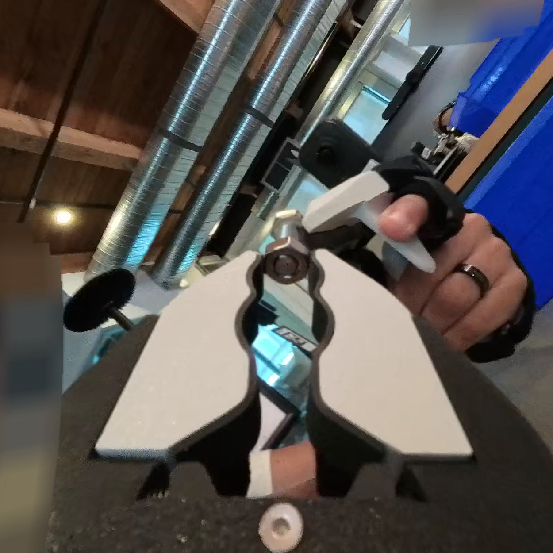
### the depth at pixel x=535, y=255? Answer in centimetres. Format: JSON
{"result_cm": 30.2}

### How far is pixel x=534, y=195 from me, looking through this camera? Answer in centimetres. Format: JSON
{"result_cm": 29.3}

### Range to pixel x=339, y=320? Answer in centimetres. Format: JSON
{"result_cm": 9.2}

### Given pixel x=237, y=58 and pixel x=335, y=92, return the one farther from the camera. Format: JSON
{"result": "pixel x=335, y=92"}

